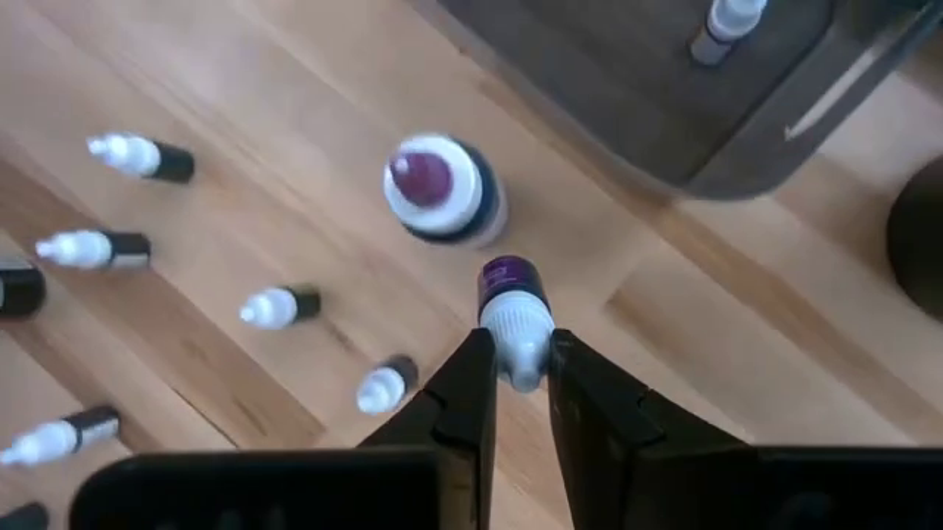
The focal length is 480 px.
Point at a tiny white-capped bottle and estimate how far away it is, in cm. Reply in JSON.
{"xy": [83, 249], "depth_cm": 21.6}
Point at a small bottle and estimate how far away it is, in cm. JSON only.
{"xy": [516, 317], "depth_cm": 10.7}
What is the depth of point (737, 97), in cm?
21.0
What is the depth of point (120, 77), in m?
0.253
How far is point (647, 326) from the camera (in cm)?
21.6
